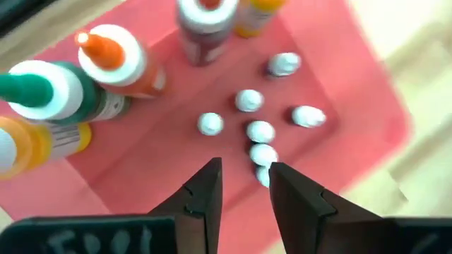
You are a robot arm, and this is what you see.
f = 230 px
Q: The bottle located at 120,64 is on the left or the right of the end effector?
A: Left for the bottle located at 120,64.
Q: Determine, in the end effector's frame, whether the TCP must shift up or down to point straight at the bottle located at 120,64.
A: It's up.
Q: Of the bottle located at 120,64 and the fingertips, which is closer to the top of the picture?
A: The bottle located at 120,64 is nearer the top of the picture than the fingertips.
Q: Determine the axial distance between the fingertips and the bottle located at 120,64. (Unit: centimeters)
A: Still 1.5 centimeters.
